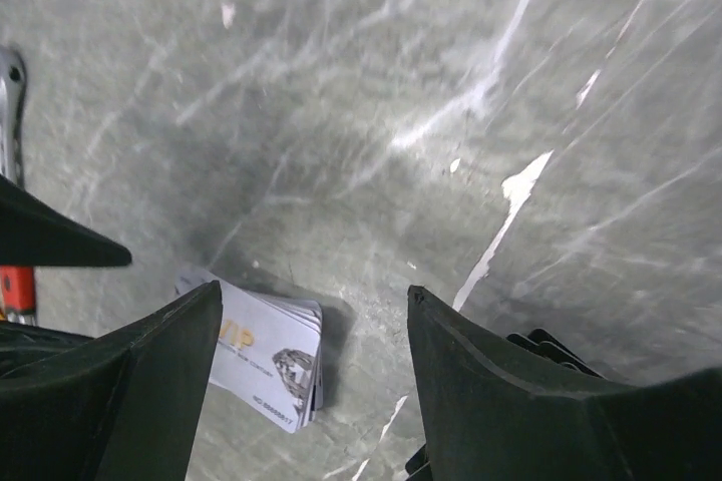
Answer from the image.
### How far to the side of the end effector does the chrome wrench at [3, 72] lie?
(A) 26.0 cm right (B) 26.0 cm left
B

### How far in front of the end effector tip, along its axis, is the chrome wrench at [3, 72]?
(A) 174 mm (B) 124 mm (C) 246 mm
C

